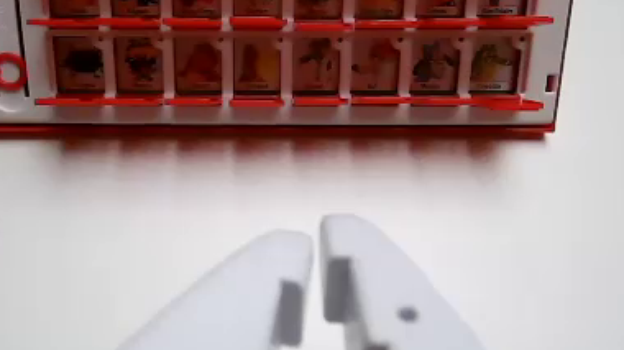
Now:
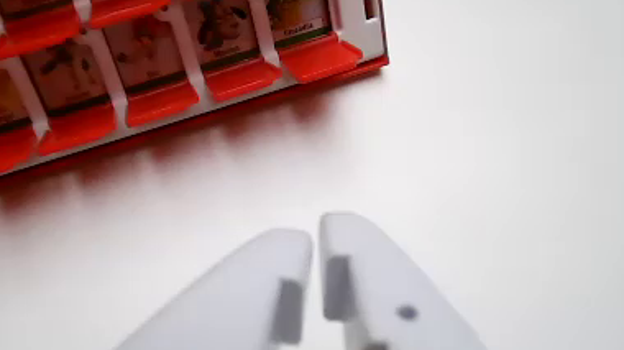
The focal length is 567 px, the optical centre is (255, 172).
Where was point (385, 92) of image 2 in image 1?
[545, 153]
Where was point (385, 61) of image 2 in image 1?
[551, 128]
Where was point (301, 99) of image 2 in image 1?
[476, 138]
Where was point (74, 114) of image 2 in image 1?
[308, 97]
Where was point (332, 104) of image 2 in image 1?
[500, 150]
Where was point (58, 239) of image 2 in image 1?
[268, 179]
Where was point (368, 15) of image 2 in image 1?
[547, 89]
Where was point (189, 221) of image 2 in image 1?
[369, 196]
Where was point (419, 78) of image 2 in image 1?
[576, 150]
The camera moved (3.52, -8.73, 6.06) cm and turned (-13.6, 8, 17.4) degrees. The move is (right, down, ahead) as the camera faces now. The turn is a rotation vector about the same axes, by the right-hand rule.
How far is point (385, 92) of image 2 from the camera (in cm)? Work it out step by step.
Same point in image 1: (545, 153)
Lens distortion: small
Corrected for the turn = (545, 153) rotated by (13.6, -8, -17.4) degrees = (426, -54)
Disparity in y = -54 - 92 = -146 px
Pixels from centre = -54 - 172 = -226 px
Depth = (focal length · move down - pixels from centre · move ahead) / disparity = (567 · (-8.73) - (-226) · 6.06) / (-146) = (-4949.91 - (-1369.56)) / (-146) = -3580.35 / (-146) = 24.5 cm
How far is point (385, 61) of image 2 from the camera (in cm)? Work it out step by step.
Same point in image 1: (551, 128)
Lens distortion: small
Corrected for the turn = (551, 128) rotated by (13.6, -8, -17.4) degrees = (426, -81)
Disparity in y = -81 - 61 = -142 px
Pixels from centre = -81 - 172 = -253 px
Depth = (focal length · move down - pixels from centre · move ahead) / disparity = (567 · (-8.73) - (-253) · 6.06) / (-142) = (-4949.91 - (-1533.18)) / (-142) = -3416.73 / (-142) = 24.1 cm
